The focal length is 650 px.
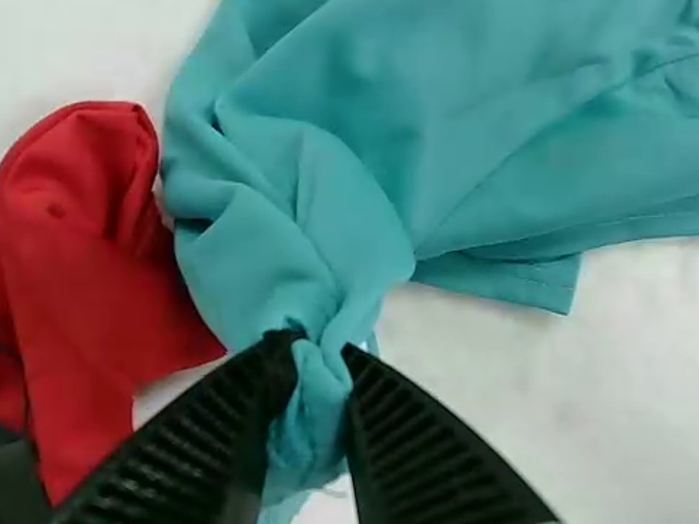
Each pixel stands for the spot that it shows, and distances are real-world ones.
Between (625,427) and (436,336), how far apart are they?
8.1 centimetres

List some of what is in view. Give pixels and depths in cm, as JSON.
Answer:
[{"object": "teal shirt", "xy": [491, 103], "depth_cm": 23.4}]

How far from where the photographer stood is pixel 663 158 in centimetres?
22.8

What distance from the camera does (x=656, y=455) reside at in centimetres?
25.6

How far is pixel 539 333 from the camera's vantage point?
0.256 metres

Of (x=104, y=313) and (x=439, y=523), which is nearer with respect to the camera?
(x=439, y=523)

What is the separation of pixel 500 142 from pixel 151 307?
0.453ft

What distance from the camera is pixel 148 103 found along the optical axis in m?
0.262

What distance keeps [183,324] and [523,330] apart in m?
0.130

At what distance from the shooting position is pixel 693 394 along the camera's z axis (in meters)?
0.253

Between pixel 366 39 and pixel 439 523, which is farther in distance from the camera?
pixel 366 39

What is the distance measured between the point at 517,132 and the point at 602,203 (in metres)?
0.039

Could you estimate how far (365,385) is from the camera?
4.71 inches

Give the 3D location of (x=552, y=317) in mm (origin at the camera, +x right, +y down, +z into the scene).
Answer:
(79, 22, 255)

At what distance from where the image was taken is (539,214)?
23.1 cm

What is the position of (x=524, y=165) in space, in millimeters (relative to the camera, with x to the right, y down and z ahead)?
(64, -35, 238)

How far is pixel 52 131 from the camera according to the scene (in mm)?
214

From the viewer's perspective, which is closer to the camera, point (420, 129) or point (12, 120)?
point (420, 129)
